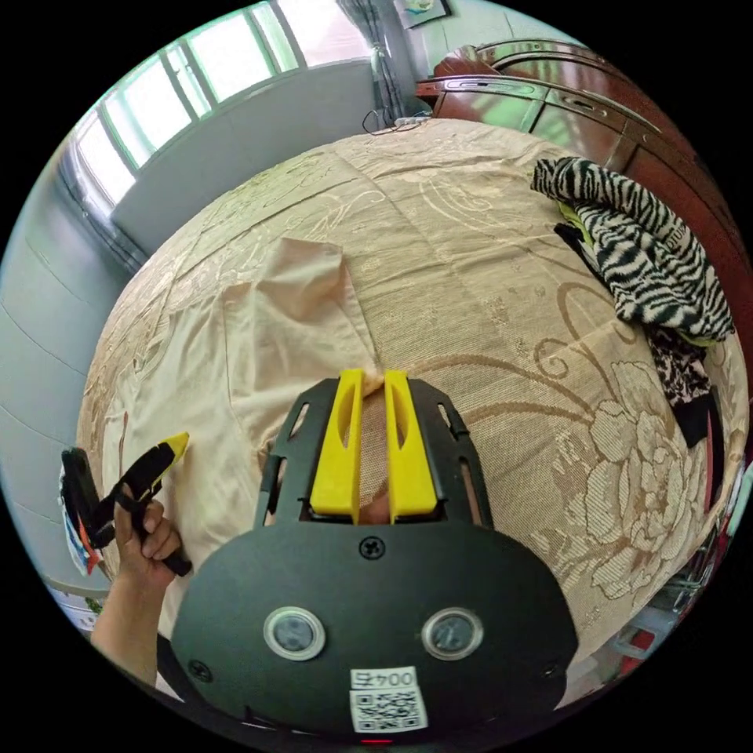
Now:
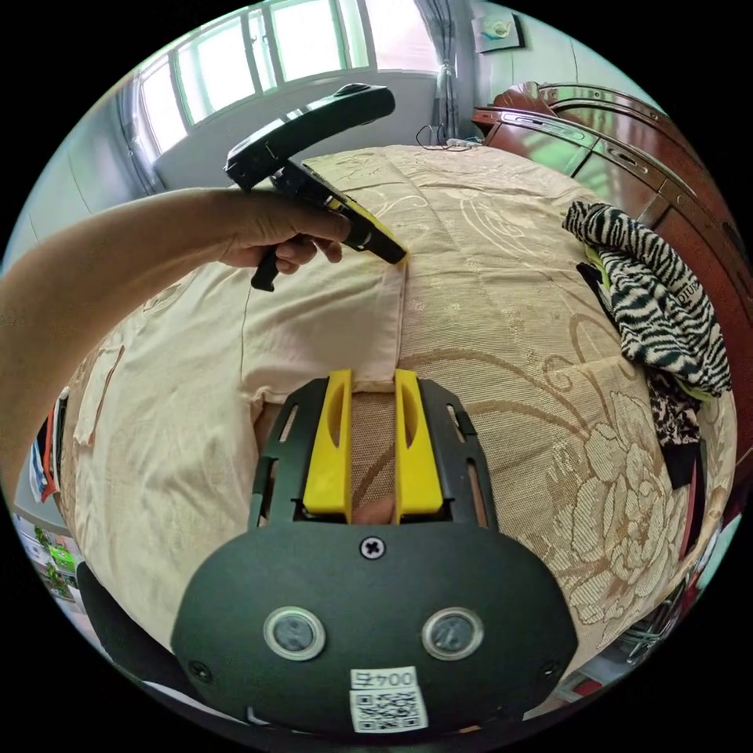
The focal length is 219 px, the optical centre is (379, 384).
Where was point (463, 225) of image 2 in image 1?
[426, 211]
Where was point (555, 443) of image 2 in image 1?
[558, 435]
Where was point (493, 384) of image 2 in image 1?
[484, 386]
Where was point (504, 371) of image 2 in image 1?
[494, 370]
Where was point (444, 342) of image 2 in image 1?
[426, 352]
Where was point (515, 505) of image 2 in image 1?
[523, 505]
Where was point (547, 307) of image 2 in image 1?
[530, 284]
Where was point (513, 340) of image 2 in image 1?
[498, 332]
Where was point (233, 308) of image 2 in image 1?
[215, 358]
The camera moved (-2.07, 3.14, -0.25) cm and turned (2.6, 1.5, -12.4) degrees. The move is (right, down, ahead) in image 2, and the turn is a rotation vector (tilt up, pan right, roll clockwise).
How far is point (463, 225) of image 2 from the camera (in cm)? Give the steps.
Same point in image 1: (426, 211)
Lens distortion: too large to triangulate
Estimated depth ≈ 32.6 cm
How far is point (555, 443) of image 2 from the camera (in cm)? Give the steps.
Same point in image 1: (558, 435)
Lens distortion: too large to triangulate
Estimated depth ≈ 15.9 cm
